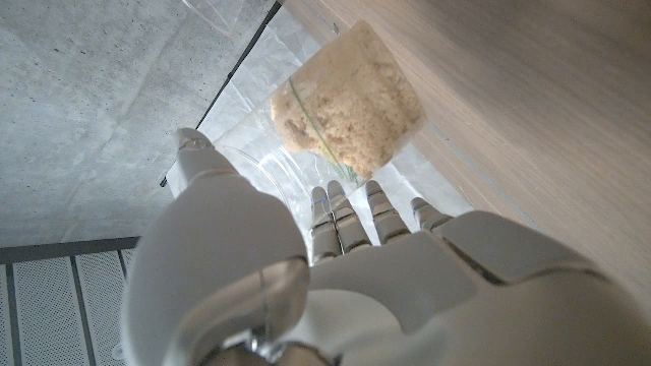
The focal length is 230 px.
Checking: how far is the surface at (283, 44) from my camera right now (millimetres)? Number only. 854
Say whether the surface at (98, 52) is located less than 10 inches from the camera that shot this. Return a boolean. false
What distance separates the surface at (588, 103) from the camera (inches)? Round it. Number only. 4
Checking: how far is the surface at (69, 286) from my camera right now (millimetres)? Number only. 1102
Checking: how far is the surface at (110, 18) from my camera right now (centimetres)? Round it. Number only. 71
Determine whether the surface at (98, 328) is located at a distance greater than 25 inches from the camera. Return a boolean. true
